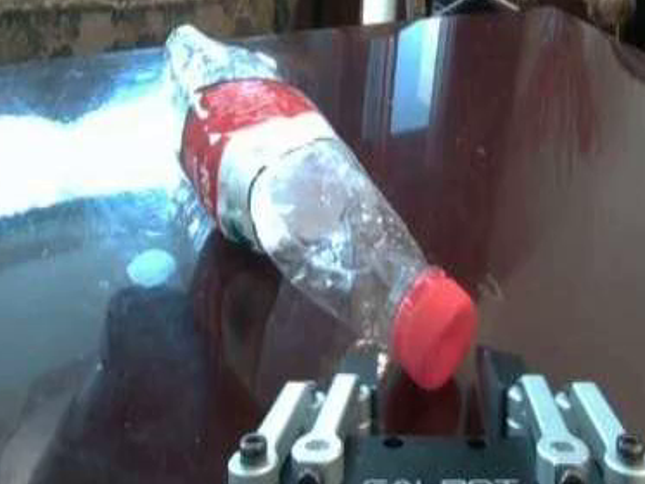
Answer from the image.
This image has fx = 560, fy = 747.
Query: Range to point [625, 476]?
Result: Approximately 4.0 inches.
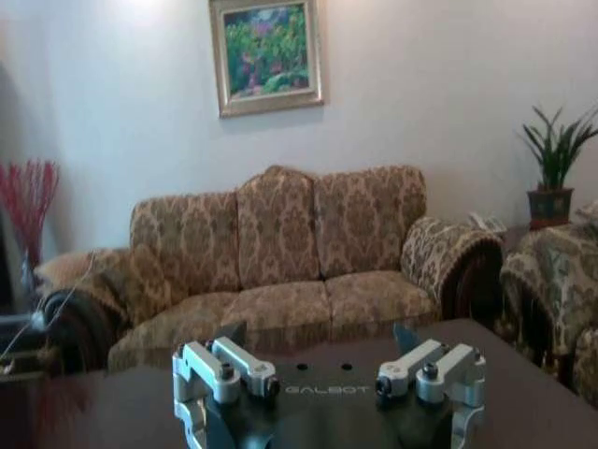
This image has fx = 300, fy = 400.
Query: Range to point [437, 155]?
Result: Approximately 91.0 inches.
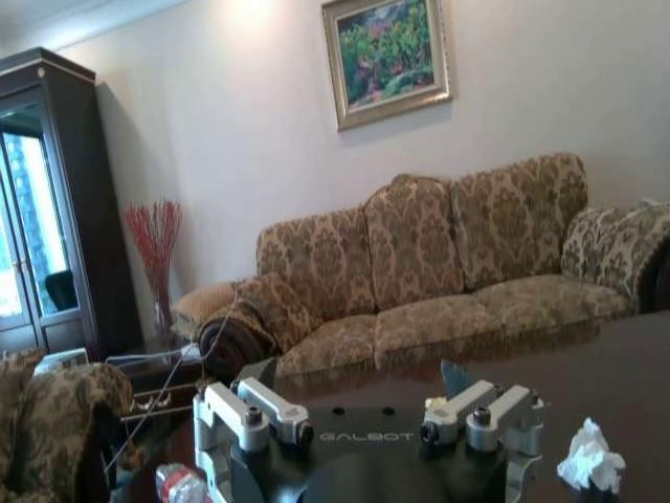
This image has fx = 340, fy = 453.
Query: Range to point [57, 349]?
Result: Approximately 93.8 inches.
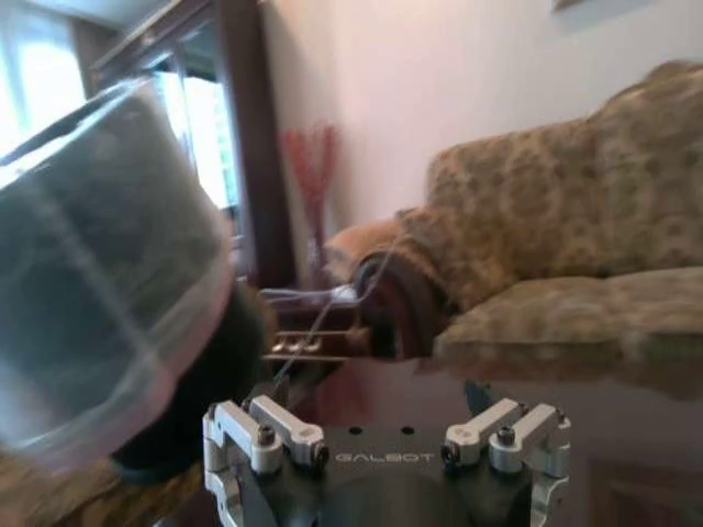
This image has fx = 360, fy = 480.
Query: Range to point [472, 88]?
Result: Approximately 76.4 inches.
